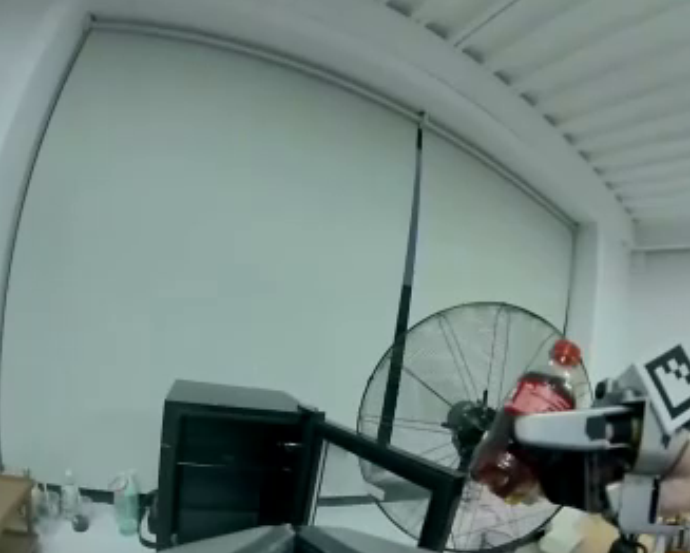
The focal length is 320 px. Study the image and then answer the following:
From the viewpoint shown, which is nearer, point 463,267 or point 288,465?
point 288,465

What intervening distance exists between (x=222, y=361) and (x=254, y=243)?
51.3cm

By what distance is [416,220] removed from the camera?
5.710 feet

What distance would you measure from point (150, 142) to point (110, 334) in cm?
81.5

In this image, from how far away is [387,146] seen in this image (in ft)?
5.67

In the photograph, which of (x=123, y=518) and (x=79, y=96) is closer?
(x=123, y=518)

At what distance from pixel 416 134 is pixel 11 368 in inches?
89.11

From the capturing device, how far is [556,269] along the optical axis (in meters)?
2.40

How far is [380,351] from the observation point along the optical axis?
1.53 m

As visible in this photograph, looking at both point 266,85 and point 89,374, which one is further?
point 266,85

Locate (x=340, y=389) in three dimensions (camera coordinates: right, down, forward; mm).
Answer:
(-10, 514, 1403)

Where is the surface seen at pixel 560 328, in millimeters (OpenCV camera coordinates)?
(1733, 326, 2374)

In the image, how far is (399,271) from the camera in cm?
164.2

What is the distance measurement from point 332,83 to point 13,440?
7.243 ft

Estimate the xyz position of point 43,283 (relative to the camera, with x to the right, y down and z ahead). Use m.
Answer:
(-1.134, -0.045, 0.913)

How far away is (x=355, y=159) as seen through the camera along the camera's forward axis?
162.2 cm

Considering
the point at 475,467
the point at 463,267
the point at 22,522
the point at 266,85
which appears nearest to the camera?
the point at 475,467

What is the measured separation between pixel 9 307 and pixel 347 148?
164.5cm

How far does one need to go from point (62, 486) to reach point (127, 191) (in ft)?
3.98

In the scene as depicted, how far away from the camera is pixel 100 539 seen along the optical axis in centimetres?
68.4

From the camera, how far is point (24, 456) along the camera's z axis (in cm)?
73.0

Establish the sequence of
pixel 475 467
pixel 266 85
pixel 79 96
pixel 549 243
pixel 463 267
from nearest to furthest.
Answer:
pixel 475 467
pixel 79 96
pixel 266 85
pixel 463 267
pixel 549 243

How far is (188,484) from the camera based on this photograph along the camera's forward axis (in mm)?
791
